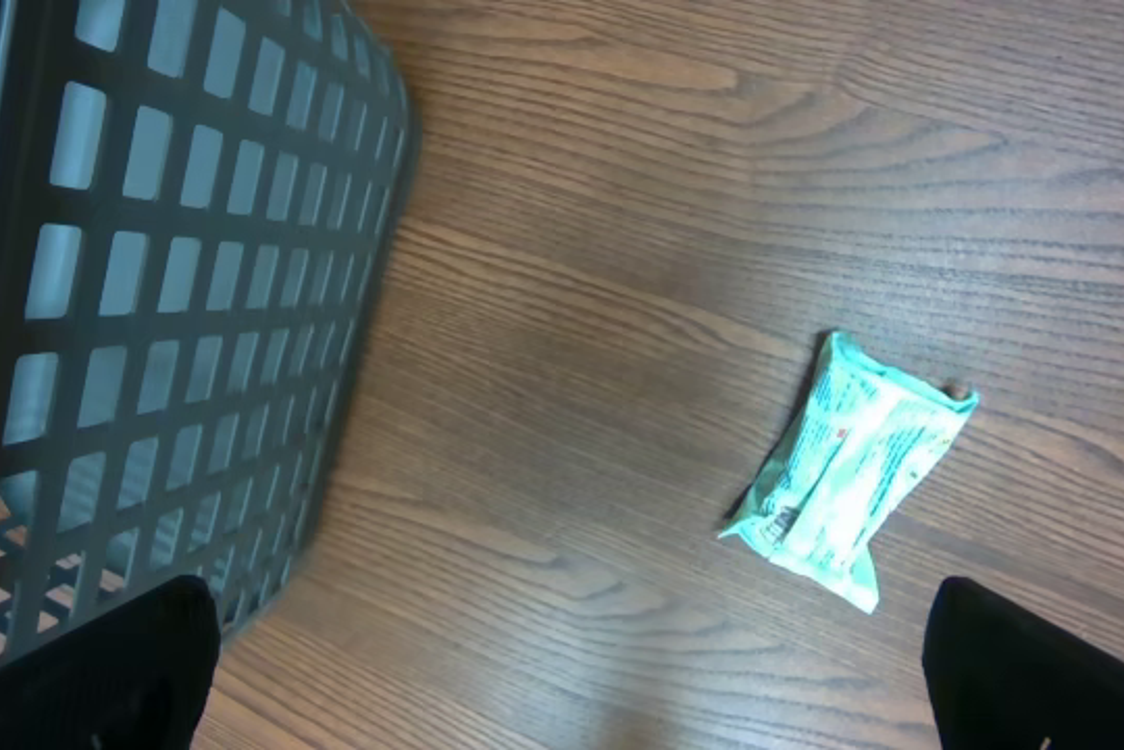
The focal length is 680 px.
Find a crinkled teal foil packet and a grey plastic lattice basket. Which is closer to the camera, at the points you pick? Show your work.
Crinkled teal foil packet: pixel (852, 469), depth: about 34.4 cm
Grey plastic lattice basket: pixel (163, 313), depth: about 22.3 cm
Depths: 22.3 < 34.4
Closer to the camera: grey plastic lattice basket
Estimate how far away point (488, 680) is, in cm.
42.4
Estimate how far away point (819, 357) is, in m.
0.356
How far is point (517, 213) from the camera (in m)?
0.389
